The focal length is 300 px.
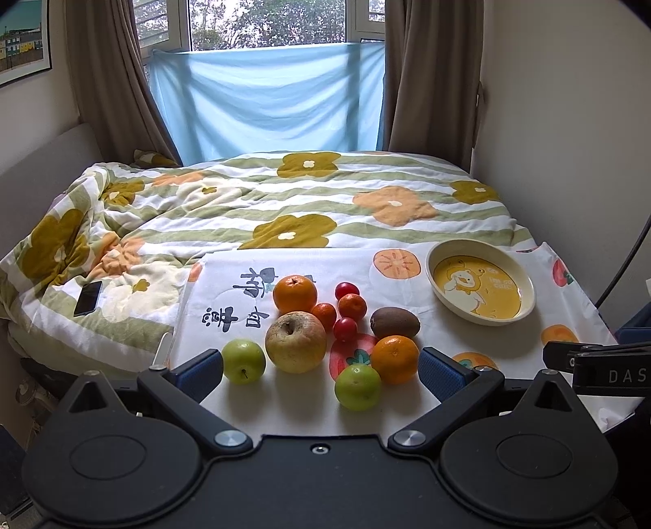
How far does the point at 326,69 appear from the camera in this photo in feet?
4.402

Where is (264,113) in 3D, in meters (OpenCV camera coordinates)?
(-0.306, -0.938, 1.478)

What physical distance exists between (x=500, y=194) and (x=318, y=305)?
1.321m

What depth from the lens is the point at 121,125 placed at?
4.289 feet

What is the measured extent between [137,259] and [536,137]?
1.570 meters

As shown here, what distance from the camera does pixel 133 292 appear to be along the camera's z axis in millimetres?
742

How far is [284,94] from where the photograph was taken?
1421 millimetres

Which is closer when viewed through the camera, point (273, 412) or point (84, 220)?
point (273, 412)

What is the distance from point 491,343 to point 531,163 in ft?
3.490

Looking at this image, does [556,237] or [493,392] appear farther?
[556,237]

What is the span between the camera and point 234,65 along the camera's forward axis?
4.184 feet

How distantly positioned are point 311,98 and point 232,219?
0.956 metres

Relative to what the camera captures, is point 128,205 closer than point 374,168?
Yes

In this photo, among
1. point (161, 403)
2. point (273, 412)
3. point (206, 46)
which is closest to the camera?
point (161, 403)

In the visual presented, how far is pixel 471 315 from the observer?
377 millimetres

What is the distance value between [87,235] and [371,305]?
96.1cm

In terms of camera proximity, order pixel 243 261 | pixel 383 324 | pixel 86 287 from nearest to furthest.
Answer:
pixel 383 324 → pixel 243 261 → pixel 86 287

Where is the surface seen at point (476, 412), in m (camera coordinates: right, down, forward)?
(0.045, 0.038, 0.073)

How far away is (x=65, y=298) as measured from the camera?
0.661 meters

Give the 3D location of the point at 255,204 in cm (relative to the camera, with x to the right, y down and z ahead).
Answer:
(-23.7, -28.7, 107.2)

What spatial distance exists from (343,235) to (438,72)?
1.141 m

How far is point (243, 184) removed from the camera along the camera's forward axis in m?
1.165

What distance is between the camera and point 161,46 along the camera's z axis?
3.651ft
